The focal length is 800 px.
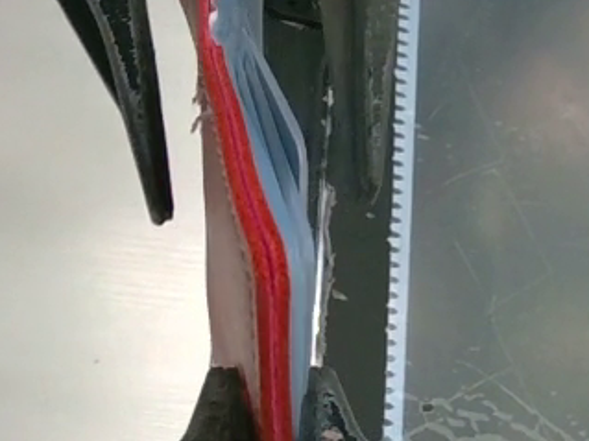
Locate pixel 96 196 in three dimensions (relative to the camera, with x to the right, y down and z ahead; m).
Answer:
(-0.125, -0.015, 0.506)

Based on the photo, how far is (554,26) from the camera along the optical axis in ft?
2.173

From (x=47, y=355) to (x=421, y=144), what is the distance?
301mm

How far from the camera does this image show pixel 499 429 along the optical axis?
1.768ft

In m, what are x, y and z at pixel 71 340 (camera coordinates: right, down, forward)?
(-0.134, 0.072, 0.475)

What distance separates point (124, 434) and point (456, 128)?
32.6 centimetres

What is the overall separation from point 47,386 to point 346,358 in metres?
0.189

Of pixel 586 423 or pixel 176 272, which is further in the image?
pixel 586 423

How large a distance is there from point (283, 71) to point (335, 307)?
0.172 meters

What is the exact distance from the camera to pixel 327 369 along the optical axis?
514mm

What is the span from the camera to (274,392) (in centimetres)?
11.1

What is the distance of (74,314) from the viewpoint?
481 mm

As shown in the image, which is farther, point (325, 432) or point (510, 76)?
point (510, 76)

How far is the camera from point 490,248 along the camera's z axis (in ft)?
1.906

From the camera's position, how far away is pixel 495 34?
642 mm

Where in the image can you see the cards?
(283,144)

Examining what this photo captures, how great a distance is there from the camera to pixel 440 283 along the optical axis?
1.836 ft

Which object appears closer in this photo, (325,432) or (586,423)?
(325,432)
